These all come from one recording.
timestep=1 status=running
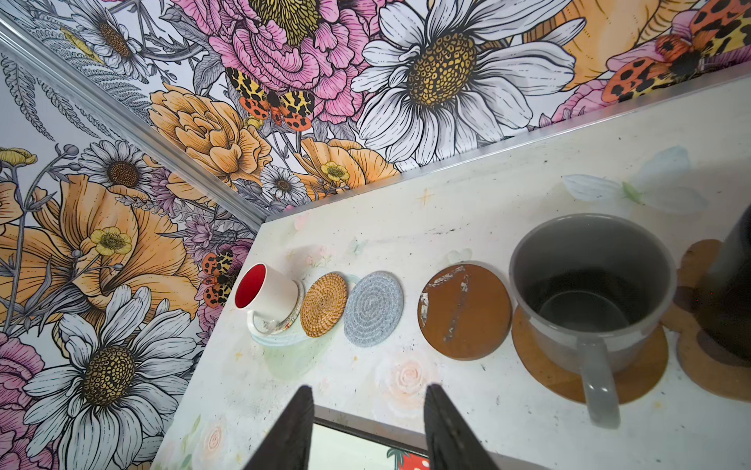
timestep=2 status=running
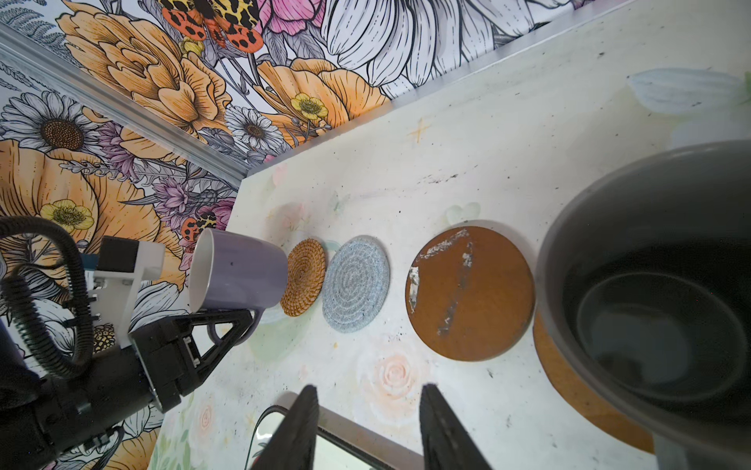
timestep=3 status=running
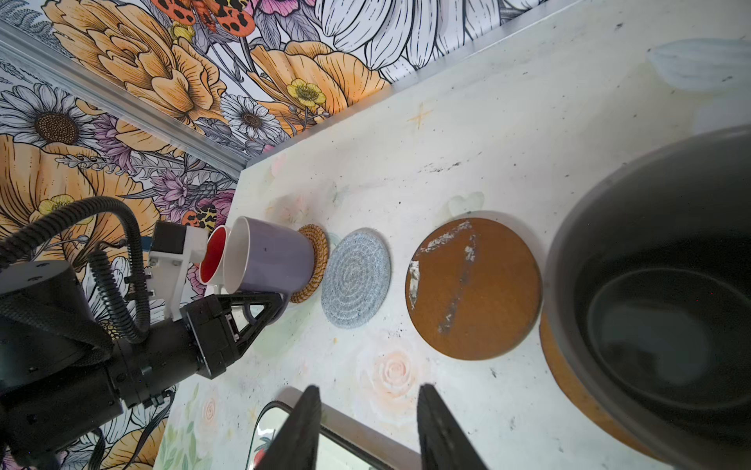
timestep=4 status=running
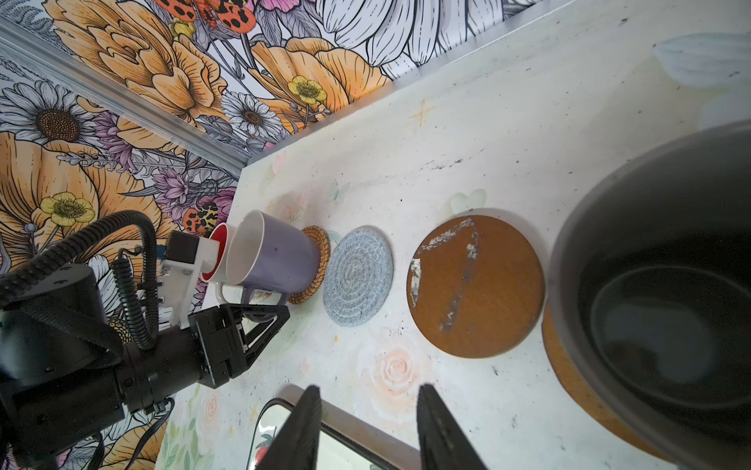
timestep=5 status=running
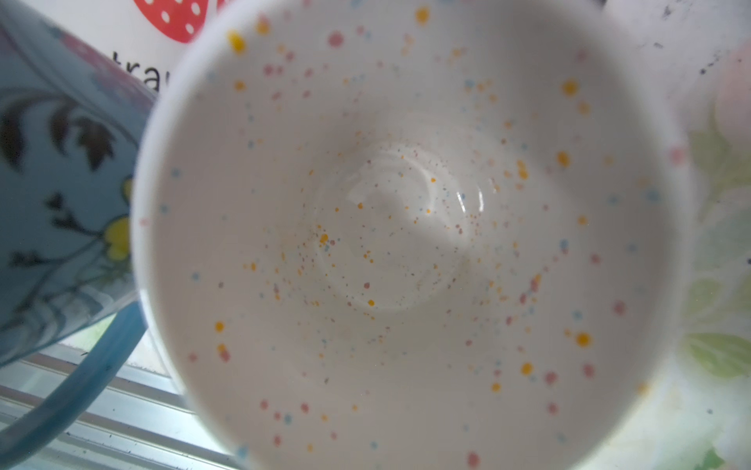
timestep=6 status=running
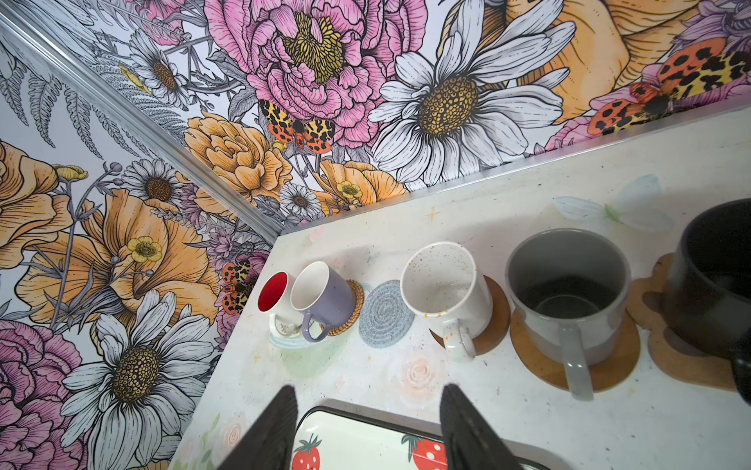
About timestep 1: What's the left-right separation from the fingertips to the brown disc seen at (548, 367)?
17.0 cm right
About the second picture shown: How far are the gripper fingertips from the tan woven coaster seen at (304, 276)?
roughly 30.2 cm
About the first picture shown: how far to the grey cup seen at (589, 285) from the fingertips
roughly 25.0 cm
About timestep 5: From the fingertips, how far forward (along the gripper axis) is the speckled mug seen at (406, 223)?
roughly 5.4 cm
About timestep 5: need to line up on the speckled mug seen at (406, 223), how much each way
2.0 cm right and 4.1 cm up
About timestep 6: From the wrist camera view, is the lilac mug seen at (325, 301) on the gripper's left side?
yes
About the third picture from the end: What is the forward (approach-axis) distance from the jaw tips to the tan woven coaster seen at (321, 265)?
roughly 24.2 cm
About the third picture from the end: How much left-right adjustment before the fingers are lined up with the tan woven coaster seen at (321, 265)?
5.8 cm left
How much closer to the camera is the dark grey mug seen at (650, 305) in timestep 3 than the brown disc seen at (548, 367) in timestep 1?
9.9 cm
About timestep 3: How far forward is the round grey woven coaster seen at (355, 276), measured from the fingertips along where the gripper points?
roughly 19.6 cm
